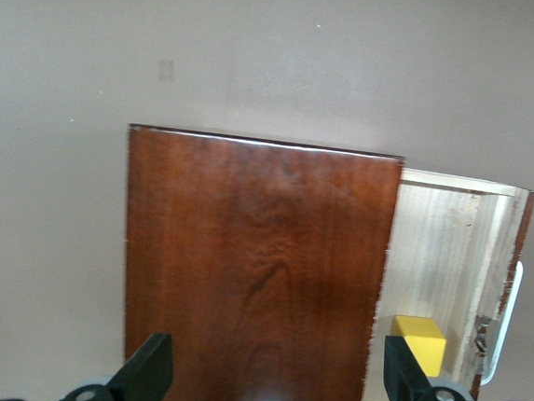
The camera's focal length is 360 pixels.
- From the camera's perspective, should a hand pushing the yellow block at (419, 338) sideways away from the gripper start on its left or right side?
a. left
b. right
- a
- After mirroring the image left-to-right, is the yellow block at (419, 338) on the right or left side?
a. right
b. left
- b
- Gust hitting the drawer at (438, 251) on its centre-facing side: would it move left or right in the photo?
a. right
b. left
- a
